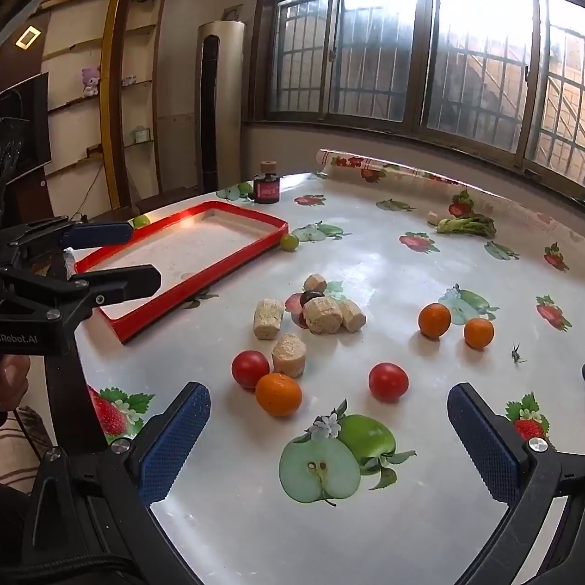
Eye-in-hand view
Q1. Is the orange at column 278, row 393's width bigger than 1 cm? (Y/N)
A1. Y

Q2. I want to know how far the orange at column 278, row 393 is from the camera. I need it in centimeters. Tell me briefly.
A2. Somewhere near 20.0 cm.

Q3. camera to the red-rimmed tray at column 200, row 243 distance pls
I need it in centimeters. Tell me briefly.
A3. Its depth is about 41.6 cm.

